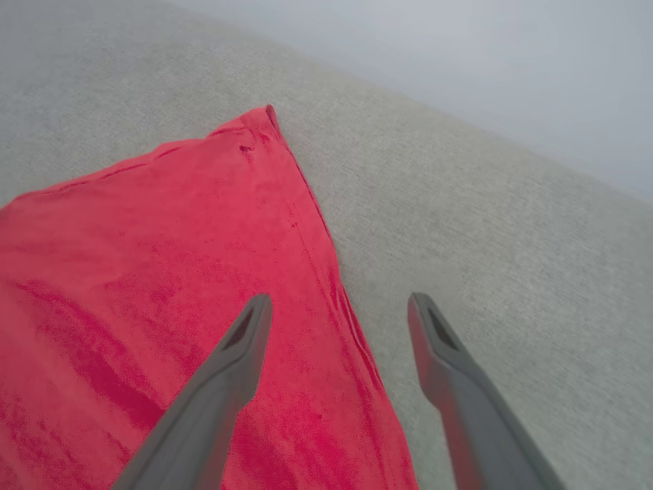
camera to the garment at (135, 239) longer than camera to pixel (166, 29)?
Answer:
No.
Camera-to-pixel (597, 398) range? A rough figure will do. Reply in plain English.
Answer:
Pixel (597, 398) appears at a camera distance of 194 mm.
Need to know the nearer one: pixel (528, 71) or pixel (299, 396). Reply in plain English.
Answer:
Looking at pixel (528, 71) and pixel (299, 396), what sits nearer the lens is pixel (299, 396).
Which is nearer in depth, pixel (495, 141) or pixel (507, 239)? Reply in plain English.
Answer:
Of pixel (495, 141) and pixel (507, 239), the camera is closer to pixel (507, 239).
Need depth of pixel (294, 171) from the camera. A rough figure will do. Reply in plain English.
Answer:
Pixel (294, 171) has a depth from the camera of 252 mm.
